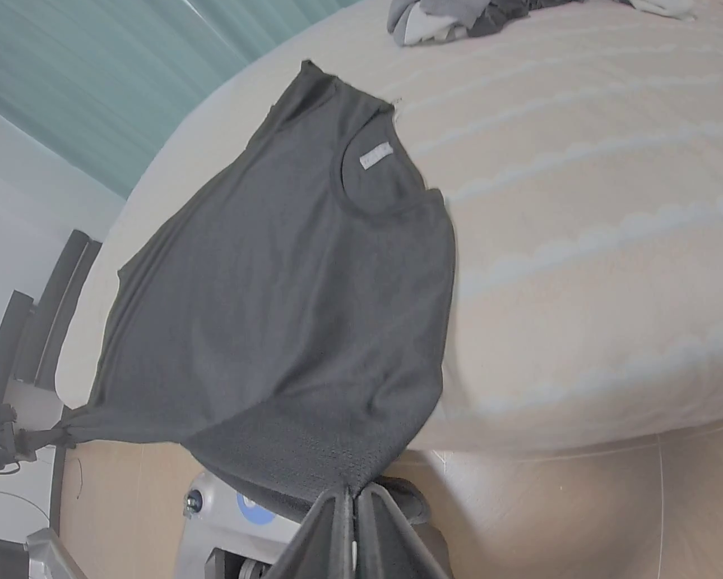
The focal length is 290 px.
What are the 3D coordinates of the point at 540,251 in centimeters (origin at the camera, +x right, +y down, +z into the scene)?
(10.8, -2.5, 16.2)

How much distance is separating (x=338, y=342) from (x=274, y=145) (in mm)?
349

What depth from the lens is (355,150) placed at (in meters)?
0.30

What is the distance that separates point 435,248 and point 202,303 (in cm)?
25.0

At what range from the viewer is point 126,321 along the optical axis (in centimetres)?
39.2

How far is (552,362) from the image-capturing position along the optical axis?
138 mm

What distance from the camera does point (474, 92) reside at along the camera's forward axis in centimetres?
26.8

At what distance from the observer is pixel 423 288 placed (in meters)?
0.18

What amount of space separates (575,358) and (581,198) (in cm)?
10.5

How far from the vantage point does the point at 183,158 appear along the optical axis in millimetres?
731

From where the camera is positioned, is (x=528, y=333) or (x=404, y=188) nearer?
(x=528, y=333)

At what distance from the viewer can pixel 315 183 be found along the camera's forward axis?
288 millimetres

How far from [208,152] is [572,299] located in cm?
72.6

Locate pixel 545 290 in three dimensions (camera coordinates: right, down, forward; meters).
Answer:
(0.105, -0.002, 0.152)

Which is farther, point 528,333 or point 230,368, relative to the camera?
point 230,368

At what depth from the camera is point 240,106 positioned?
691mm

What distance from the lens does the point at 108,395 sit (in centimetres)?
34.7

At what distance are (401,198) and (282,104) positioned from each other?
1.131ft

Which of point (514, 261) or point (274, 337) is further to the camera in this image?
point (274, 337)

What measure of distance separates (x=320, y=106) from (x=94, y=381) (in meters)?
0.60

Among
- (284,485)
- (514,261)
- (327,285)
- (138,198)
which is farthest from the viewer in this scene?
(138,198)

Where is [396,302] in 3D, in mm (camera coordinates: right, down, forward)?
(22, 8, 181)

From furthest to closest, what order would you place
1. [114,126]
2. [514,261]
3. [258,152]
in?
[114,126] > [258,152] > [514,261]
